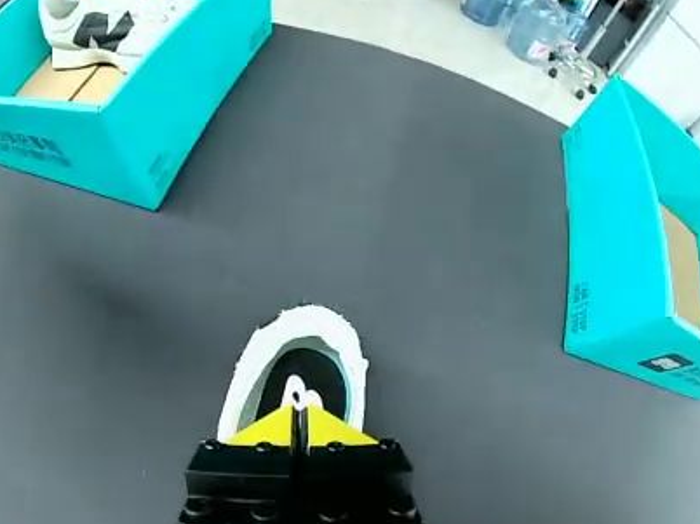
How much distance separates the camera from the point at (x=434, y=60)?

1.620 m

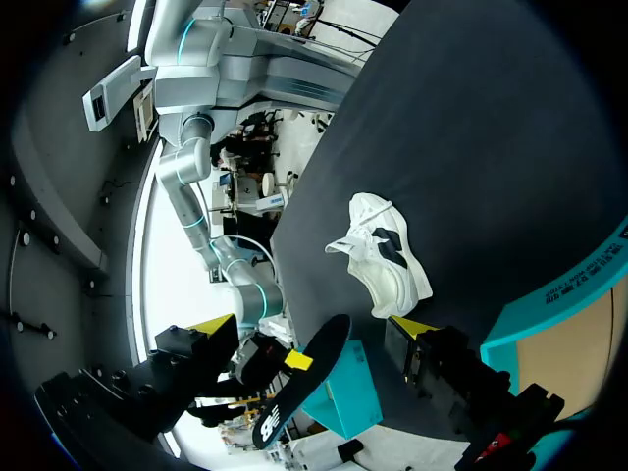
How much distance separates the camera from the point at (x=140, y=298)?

2.446 m

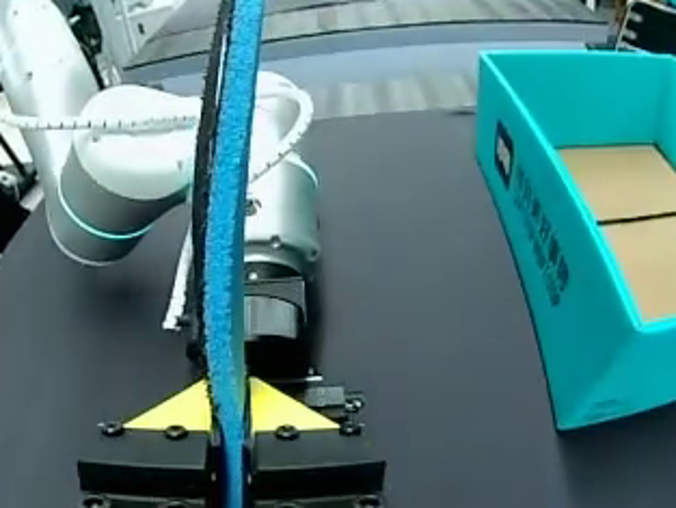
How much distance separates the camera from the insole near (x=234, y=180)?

0.084 m

